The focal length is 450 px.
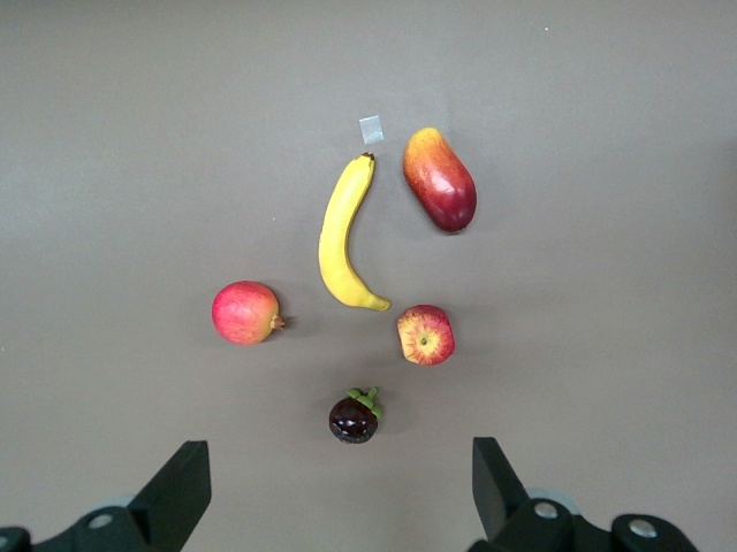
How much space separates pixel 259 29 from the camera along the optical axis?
0.52 meters

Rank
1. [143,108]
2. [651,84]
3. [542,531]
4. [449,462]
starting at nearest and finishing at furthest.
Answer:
[542,531] → [651,84] → [143,108] → [449,462]

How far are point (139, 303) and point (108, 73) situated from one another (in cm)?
28.8

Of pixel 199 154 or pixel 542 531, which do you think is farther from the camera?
pixel 199 154

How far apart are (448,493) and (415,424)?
0.11 meters

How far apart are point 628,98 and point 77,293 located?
28.69 inches

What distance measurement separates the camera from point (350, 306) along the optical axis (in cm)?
57.1

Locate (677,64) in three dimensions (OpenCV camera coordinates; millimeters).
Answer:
(346, -245, 501)

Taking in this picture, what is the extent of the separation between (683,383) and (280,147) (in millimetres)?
585

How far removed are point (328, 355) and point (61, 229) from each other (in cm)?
38.5

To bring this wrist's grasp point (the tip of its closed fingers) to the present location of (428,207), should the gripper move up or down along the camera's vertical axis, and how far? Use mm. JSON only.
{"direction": "up", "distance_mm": 145}

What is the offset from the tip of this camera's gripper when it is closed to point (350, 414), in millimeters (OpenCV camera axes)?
(-16, 101, 379)

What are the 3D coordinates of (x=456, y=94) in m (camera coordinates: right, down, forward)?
(0.099, -0.218, 0.521)

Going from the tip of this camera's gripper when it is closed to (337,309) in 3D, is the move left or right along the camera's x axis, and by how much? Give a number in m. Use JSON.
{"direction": "left", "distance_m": 0.033}

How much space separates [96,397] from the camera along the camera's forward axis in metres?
0.61

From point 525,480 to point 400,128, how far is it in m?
0.49

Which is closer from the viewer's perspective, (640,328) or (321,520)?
(640,328)

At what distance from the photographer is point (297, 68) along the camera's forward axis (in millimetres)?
526

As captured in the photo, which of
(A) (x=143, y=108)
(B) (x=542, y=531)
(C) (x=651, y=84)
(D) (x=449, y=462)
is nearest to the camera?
(B) (x=542, y=531)

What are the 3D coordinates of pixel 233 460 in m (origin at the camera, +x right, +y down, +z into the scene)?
(-0.193, 0.250, 0.618)

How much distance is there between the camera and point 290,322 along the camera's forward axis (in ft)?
1.90

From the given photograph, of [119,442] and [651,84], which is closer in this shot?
[651,84]

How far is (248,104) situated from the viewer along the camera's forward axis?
53.6 cm

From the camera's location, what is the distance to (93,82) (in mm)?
542

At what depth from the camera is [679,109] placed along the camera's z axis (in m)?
0.51

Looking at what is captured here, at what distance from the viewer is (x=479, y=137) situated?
52.7 centimetres

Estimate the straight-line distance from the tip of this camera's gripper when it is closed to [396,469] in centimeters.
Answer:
48.3
